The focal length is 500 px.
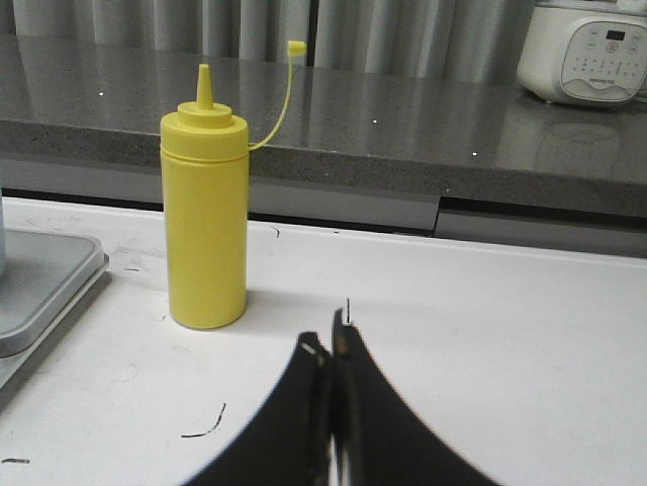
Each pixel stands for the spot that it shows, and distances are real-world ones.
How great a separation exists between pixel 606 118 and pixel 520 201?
434 mm

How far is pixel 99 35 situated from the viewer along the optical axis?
1.103 meters

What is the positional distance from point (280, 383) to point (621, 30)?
0.960m

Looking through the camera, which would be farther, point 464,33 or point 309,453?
point 464,33

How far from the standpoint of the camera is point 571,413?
358mm

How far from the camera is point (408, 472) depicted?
6.2cm

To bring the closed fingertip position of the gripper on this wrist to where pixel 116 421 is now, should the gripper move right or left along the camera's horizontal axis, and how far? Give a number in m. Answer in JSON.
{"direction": "left", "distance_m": 0.132}

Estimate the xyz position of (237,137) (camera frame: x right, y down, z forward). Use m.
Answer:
(-0.058, -0.066, 0.349)

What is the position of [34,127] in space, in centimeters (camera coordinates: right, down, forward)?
(-31.4, -11.4, 55.2)

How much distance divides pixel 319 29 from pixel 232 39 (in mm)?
206

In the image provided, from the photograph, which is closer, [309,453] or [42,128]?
[309,453]

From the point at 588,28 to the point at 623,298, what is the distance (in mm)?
531

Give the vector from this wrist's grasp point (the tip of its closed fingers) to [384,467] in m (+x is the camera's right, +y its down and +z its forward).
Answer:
(0.005, -0.002, -0.053)

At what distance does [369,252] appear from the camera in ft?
1.811

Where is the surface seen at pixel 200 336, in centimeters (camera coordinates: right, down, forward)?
(-9.6, 8.4, 40.0)

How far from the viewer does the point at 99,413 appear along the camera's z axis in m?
0.322

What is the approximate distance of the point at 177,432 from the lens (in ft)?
1.033

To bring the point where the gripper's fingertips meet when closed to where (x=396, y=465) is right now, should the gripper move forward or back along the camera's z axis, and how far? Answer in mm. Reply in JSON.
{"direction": "back", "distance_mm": 52}

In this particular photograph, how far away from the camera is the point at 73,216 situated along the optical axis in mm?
566

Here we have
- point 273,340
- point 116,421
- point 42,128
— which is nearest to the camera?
point 116,421

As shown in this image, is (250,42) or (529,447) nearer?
(529,447)

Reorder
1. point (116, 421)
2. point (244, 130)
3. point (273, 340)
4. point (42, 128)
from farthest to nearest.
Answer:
point (42, 128) → point (273, 340) → point (244, 130) → point (116, 421)

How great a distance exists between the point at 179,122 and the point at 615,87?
0.824 meters

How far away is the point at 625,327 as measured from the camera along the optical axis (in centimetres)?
46.3

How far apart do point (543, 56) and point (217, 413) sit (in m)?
0.859

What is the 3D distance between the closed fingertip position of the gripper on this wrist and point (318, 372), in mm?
26

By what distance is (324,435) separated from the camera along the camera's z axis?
0.262 feet
